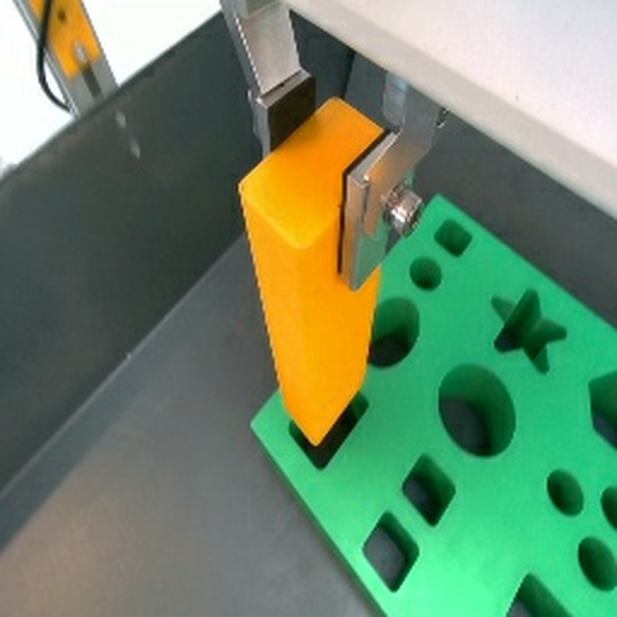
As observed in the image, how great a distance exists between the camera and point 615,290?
32.2 centimetres

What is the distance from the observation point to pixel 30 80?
31.3 cm

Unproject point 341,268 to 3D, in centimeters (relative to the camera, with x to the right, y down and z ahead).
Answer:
(1.4, -1.1, 13.3)

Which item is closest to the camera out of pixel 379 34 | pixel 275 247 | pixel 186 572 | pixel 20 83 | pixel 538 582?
pixel 379 34

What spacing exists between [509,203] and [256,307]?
25.4cm

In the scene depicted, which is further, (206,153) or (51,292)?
(206,153)

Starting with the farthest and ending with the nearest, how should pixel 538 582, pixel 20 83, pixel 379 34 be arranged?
pixel 20 83 → pixel 538 582 → pixel 379 34

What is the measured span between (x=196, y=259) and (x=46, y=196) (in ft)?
0.444

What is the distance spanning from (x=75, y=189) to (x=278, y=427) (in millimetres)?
203

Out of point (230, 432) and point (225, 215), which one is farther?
point (225, 215)

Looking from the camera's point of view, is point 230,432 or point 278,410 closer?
point 278,410

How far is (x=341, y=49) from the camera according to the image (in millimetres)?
409

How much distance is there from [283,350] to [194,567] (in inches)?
7.20

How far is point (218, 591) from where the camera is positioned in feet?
0.899

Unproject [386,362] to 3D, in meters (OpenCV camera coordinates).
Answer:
(0.076, 0.036, 0.335)

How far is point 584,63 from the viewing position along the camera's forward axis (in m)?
0.058

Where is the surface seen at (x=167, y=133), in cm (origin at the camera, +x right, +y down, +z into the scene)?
(-11.4, -11.1, 31.7)

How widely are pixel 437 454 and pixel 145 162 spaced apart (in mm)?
283

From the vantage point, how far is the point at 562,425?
0.257 metres

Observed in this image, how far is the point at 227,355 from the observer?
351 millimetres

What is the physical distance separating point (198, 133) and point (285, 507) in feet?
0.825

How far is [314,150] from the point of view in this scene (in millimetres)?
124

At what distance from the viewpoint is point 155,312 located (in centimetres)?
36.2
